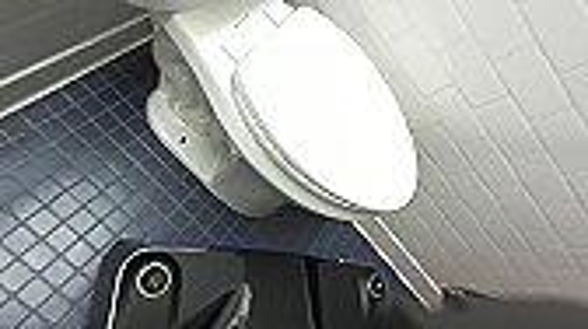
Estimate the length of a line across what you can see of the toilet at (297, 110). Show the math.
Physical span ≈ 63.4 cm
Opposite edges: (148, 110), (397, 110)
Span in the image = 397 - 148 = 249 px
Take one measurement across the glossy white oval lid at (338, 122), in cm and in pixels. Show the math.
Physical span ≈ 42.1 cm
Opposite edges: (267, 40), (406, 202)
Span in the image = √((406 - 267)² + (202 - 40)²) = 213 px
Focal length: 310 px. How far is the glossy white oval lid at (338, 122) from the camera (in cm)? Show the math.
Distance from the camera = focal length · physical span / span in the image = 310 · 42.1 / 213 = 61.3 cm
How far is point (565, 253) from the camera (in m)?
0.821
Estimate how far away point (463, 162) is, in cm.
80.6
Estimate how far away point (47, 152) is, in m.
0.726
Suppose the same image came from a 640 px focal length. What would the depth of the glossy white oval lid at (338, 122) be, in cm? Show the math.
Distance from the camera = focal length · physical span / span in the image = 640 · 42.1 / 213 = 126.5 cm
